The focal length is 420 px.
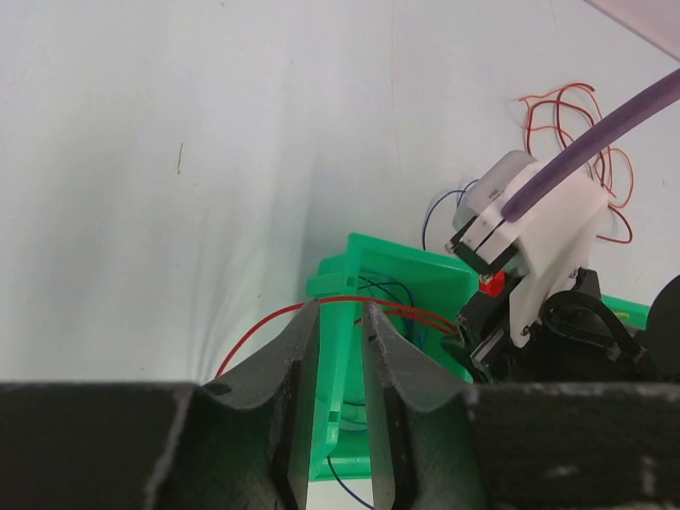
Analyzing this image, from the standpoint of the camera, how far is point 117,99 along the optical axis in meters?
0.30

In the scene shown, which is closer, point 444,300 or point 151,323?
point 151,323

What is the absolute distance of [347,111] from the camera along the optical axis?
39.2 cm

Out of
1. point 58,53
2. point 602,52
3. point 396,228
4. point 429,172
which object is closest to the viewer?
point 58,53

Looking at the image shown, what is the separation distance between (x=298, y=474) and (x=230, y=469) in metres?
0.06

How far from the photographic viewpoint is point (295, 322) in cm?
11.8

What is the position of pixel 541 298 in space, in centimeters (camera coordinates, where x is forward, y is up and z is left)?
(18.4, -1.9, -9.2)

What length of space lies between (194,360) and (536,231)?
248 millimetres

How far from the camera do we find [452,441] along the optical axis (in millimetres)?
48

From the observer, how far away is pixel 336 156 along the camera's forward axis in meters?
0.38

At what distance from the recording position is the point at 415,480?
6.4cm

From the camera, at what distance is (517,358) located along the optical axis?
7.62 inches

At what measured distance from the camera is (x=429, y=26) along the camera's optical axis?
0.46 meters

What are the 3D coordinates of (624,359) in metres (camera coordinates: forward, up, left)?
(0.174, -0.045, -0.123)

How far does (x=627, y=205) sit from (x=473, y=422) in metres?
0.67

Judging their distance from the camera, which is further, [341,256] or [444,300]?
[444,300]

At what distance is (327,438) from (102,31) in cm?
33.1

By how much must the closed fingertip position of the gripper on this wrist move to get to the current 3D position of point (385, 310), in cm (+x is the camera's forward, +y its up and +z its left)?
(22.6, -3.3, -4.5)

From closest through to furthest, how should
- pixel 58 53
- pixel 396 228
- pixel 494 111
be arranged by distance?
pixel 58 53 < pixel 396 228 < pixel 494 111

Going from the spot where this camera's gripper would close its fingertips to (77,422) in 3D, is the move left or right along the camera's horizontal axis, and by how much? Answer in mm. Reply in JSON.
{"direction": "left", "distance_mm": 19}

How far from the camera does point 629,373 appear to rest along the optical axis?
0.560 ft

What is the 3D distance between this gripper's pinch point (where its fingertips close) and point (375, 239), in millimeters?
153

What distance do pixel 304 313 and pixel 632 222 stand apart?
2.039ft

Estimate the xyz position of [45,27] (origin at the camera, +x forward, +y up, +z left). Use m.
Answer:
(0.288, 0.158, 0.203)

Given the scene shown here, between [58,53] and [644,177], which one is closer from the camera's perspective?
[58,53]

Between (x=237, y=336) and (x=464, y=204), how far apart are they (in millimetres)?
218

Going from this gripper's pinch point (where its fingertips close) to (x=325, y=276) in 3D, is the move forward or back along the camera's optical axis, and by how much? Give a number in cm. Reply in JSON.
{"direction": "forward", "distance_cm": 16.7}
